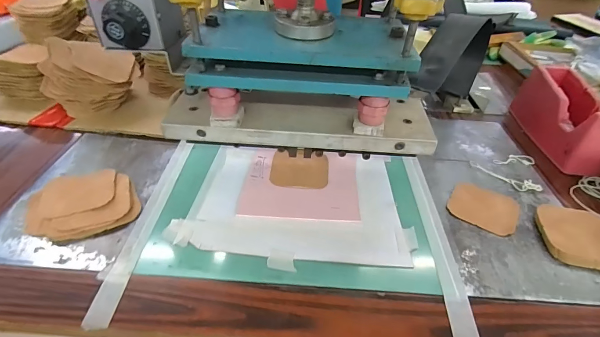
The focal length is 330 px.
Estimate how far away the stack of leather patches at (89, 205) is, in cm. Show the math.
Endpoints: (24, 220), (140, 200)
Real span ≈ 14.1 cm
Span in pixels = √((140 - 24)² + (220 - 200)²) = 118 px
Depth = focal length × real span / span in pixels = 330 × 14.1 / 118 = 39.4 cm
